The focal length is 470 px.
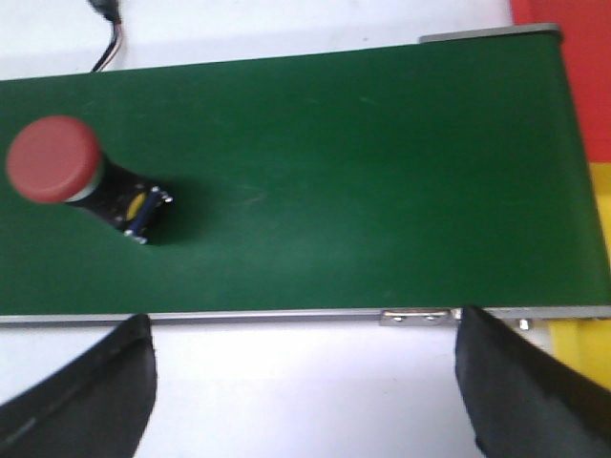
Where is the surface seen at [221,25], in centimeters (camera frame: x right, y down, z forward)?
(-6.4, -15.3, 37.5)

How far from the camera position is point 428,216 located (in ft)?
0.792

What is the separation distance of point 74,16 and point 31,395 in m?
0.400

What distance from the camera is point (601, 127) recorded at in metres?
0.311

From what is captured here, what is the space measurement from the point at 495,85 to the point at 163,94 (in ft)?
0.616

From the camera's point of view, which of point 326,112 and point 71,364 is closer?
point 71,364

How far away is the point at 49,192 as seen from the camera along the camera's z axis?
0.183m

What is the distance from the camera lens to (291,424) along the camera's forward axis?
0.287 m

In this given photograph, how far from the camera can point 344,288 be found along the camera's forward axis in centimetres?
23.6

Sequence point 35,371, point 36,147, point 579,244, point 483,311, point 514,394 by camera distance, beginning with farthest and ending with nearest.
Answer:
point 35,371 > point 579,244 > point 36,147 > point 483,311 > point 514,394

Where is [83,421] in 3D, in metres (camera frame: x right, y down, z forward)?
(-0.036, 0.034, 0.079)

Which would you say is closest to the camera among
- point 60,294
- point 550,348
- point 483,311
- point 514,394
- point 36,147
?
point 514,394

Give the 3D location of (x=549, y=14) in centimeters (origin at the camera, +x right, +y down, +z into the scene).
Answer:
(17.7, -14.5, 33.9)

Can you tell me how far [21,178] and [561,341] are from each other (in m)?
0.272

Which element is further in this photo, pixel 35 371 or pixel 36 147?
pixel 35 371

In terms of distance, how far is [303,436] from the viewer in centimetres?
28.4

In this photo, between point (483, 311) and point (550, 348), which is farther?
point (550, 348)

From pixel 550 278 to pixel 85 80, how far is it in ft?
0.922

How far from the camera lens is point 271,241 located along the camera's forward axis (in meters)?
0.248

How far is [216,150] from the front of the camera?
0.266 metres

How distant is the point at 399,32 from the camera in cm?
35.3

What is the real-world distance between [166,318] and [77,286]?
0.053 metres
